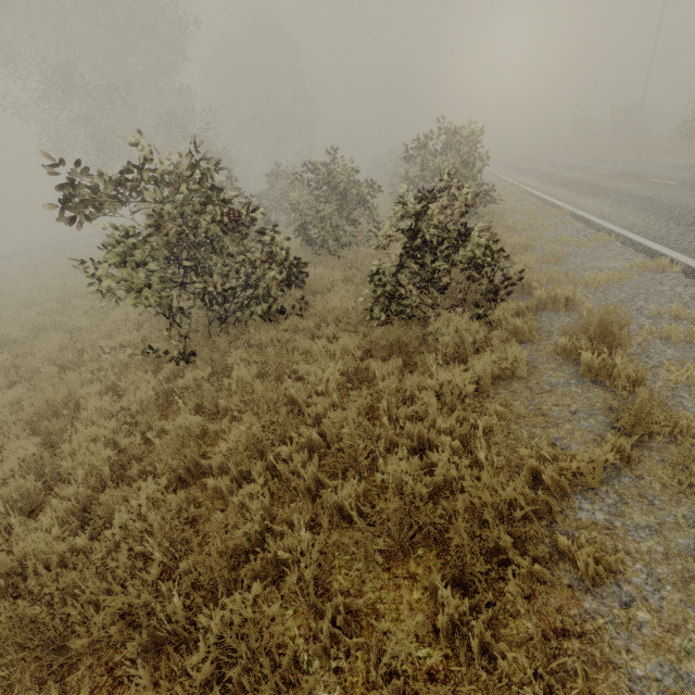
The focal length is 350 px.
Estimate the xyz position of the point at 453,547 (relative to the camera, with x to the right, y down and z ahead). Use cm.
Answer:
(78, 147, 255)

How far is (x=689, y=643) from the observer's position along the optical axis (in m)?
2.12

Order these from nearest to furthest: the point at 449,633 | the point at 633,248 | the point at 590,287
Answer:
the point at 449,633 → the point at 590,287 → the point at 633,248

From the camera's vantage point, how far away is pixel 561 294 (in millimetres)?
6074

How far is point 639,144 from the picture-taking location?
24875mm

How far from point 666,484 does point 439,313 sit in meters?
3.91

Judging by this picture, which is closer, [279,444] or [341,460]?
[341,460]

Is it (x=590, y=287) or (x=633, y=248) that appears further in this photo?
(x=633, y=248)

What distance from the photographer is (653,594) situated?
2365 millimetres

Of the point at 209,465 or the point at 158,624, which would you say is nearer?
the point at 158,624

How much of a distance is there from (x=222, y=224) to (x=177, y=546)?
4470 millimetres

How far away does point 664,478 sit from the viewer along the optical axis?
3020 mm

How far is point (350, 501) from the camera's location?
3188 mm

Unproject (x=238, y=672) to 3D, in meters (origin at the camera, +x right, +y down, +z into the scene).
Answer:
(-0.73, 2.17, 2.31)

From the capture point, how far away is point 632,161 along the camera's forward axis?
19938mm

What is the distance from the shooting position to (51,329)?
9516 mm

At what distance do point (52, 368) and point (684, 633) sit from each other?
32.4 feet

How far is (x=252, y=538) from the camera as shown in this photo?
3217 millimetres

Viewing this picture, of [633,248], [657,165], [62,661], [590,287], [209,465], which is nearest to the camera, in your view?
[62,661]

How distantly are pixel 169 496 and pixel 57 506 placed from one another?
4.31ft

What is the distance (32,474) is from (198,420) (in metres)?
2.12

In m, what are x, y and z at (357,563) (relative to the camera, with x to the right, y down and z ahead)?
(0.09, 1.90, 3.06)
